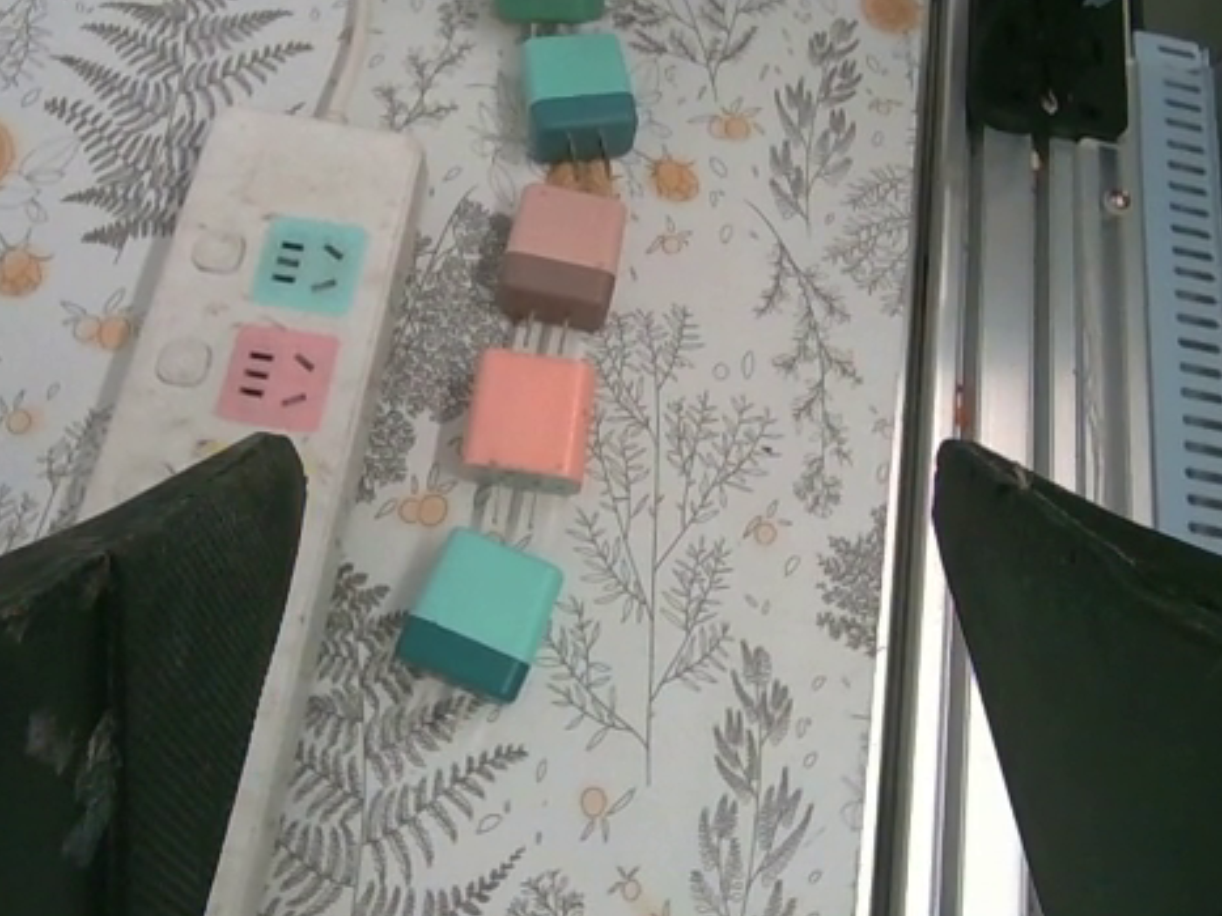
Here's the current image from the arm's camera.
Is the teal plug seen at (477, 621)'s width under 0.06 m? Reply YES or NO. YES.
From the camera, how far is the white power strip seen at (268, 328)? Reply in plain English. In camera coordinates, the white power strip seen at (268, 328) has a depth of 0.345 m.
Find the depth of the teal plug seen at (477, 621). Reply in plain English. The teal plug seen at (477, 621) lies at roughly 0.319 m from the camera.
